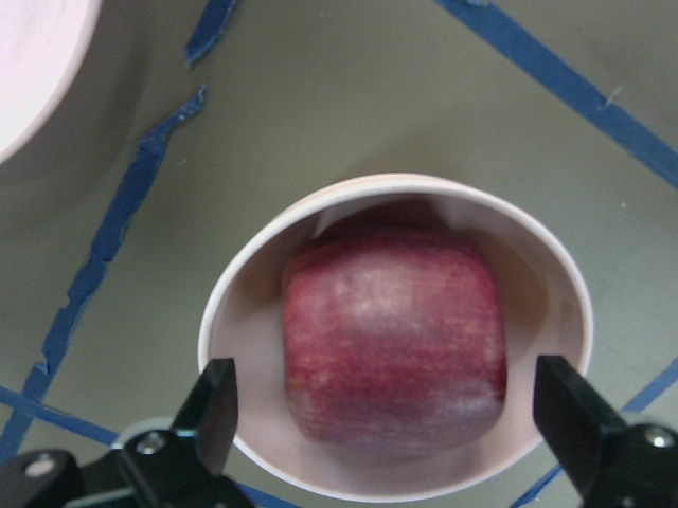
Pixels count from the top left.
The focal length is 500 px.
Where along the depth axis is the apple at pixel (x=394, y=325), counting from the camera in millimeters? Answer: Approximately 132 mm
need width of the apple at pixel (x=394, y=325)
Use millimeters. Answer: Approximately 61 mm
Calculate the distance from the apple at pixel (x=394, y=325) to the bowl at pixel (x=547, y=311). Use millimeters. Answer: Approximately 57 mm
